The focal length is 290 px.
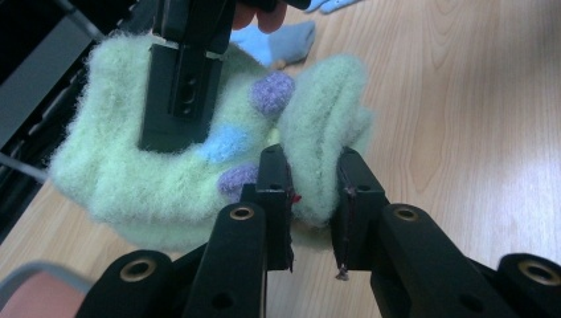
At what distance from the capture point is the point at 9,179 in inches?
52.12

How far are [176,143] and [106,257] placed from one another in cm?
27.6

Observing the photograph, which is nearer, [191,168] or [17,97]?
[191,168]

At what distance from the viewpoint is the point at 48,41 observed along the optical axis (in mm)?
1386

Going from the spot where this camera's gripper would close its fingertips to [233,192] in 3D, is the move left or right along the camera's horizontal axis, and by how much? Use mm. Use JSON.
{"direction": "left", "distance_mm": 25}

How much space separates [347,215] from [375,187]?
0.010m

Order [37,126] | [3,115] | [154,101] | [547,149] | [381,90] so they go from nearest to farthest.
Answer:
[154,101]
[547,149]
[381,90]
[3,115]
[37,126]

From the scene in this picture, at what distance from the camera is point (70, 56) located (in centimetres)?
143.6

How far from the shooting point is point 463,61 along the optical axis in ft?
0.869

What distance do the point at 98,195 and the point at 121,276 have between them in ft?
0.204

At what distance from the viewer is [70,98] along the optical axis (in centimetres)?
165.3

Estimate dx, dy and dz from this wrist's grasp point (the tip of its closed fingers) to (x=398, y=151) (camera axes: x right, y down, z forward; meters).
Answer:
(0.091, -0.014, 0.131)

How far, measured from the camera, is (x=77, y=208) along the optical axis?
35.5 cm

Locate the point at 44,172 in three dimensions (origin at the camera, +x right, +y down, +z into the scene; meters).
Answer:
(-1.126, 0.064, 1.357)

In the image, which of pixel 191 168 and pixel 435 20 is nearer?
pixel 191 168

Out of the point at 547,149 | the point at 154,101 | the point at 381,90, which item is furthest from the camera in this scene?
the point at 381,90

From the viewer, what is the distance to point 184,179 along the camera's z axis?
0.300 ft

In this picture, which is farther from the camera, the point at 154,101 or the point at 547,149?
the point at 547,149

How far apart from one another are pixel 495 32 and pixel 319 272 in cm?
27.3

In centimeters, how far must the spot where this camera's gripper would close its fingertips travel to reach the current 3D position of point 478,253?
15.4

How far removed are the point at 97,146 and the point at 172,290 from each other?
7.4 cm

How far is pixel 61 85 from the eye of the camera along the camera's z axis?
1524mm

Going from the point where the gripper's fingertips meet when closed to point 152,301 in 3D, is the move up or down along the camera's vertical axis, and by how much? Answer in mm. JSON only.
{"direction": "down", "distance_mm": 16}

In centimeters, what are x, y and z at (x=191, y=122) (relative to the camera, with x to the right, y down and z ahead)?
(-2.9, -1.2, 9.2)

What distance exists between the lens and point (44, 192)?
397 millimetres

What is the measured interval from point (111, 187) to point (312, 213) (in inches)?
2.79

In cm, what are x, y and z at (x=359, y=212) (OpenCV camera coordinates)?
(2.0, 1.4, 7.3)
